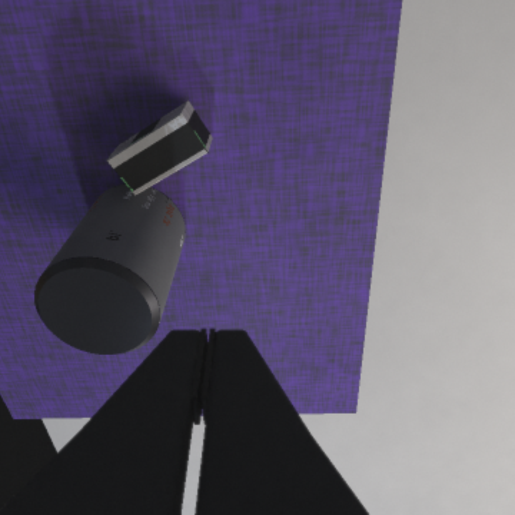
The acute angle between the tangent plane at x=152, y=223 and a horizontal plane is 90 deg.
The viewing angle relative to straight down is 33 deg.
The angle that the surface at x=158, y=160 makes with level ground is 0 deg.
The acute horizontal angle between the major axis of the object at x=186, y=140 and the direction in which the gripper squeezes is 31 deg.
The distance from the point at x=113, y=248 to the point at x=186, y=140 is 3 in.
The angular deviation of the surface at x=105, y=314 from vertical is 90 deg.
